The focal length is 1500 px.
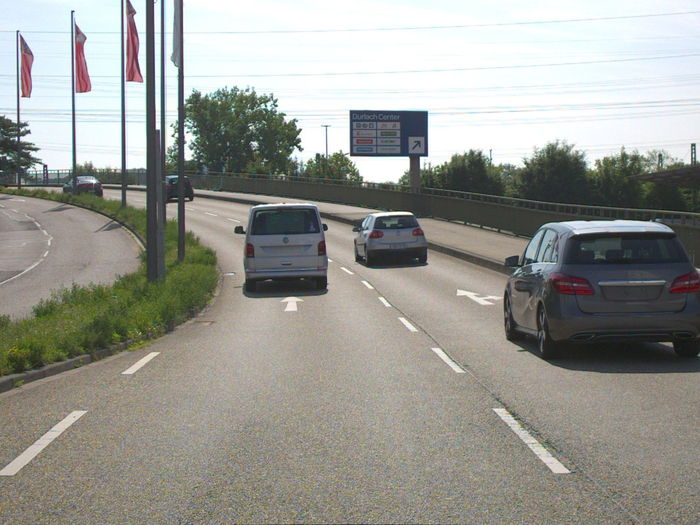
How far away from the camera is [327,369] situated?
47.1 feet

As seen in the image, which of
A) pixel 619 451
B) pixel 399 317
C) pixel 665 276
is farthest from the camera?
pixel 399 317

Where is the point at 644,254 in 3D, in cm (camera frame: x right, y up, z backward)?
(303, 8, -1544)

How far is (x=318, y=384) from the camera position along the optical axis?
520 inches

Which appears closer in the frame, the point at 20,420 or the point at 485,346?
the point at 20,420

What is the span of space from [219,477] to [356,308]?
49.6ft

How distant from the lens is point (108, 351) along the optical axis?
53.5 ft

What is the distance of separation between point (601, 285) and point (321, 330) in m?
4.83

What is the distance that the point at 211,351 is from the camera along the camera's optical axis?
650 inches

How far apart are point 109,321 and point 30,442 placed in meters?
7.44

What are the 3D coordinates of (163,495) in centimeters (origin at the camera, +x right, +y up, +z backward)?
(-102, -127, -823)

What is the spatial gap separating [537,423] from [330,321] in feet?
33.2

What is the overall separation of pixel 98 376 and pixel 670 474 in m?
6.33

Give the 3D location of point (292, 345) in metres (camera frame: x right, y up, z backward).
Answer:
(-0.65, -0.94, -17.08)

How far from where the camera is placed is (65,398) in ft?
40.0

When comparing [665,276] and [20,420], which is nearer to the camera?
[20,420]

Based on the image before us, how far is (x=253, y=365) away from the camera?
14.9 metres

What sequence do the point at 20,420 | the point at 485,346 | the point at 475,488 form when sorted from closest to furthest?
the point at 475,488
the point at 20,420
the point at 485,346

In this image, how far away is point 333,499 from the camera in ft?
26.6

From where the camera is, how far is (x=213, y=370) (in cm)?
1434

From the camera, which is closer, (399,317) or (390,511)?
(390,511)

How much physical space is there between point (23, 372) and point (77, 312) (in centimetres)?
563

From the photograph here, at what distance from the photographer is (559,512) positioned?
778 cm
